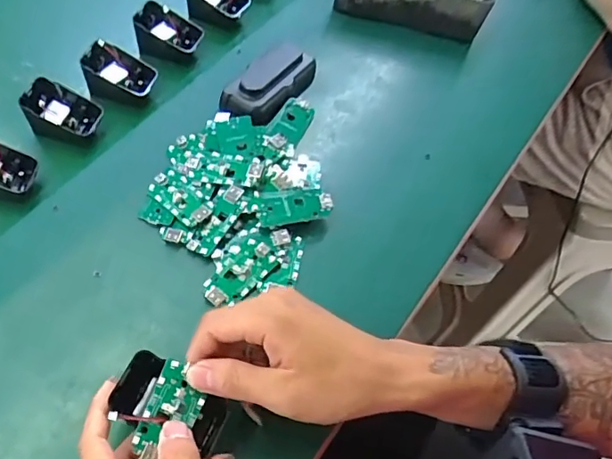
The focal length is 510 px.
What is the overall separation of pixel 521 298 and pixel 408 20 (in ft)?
1.830

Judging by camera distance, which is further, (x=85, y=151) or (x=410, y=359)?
(x=85, y=151)

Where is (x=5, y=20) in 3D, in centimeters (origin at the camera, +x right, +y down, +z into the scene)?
(-45.8, -31.7, 73.8)

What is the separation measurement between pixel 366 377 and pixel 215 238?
0.175 meters

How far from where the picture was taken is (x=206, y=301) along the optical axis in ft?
1.243

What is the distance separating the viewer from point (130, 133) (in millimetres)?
489

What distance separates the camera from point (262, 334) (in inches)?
11.40

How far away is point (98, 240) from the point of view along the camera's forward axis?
1.295ft

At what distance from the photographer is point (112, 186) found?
1.436 ft

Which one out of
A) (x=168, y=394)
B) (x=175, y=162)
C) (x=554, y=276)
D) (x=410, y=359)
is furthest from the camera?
(x=554, y=276)

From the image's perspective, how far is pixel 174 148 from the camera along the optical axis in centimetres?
45.9

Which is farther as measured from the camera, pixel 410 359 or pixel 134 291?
pixel 134 291

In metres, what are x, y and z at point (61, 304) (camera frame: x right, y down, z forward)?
(-0.185, 0.056, 0.354)

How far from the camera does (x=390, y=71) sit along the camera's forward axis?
0.597 m

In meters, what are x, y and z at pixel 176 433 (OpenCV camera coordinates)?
(-0.073, 0.116, 0.271)

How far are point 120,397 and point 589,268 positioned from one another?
852 mm

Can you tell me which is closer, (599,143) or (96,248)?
(96,248)

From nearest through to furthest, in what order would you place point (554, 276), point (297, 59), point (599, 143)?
1. point (297, 59)
2. point (599, 143)
3. point (554, 276)

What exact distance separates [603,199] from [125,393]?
2.554 feet

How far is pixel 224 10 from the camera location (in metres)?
0.600

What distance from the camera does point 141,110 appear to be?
0.507 meters

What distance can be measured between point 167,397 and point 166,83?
357mm

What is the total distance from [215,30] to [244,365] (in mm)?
435
